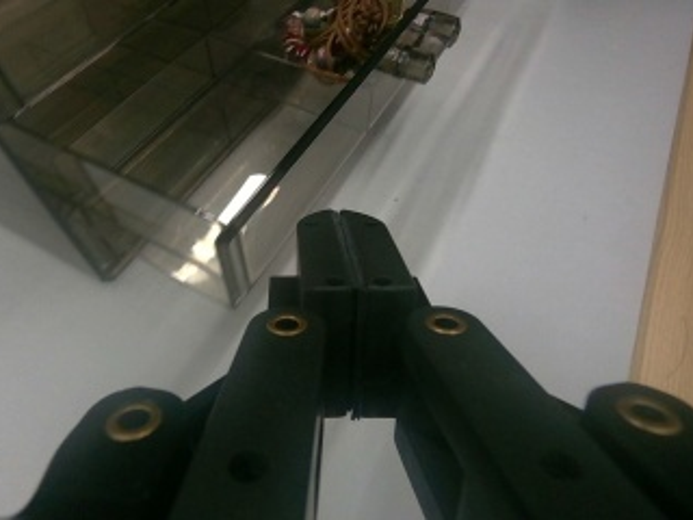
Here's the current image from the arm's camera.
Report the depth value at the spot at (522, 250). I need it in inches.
7.0 in

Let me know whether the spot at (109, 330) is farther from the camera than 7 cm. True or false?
True

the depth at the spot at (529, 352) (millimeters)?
154 mm

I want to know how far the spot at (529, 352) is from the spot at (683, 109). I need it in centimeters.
15.5 cm

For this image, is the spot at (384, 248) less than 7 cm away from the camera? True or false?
False

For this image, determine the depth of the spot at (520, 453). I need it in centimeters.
5.3 cm

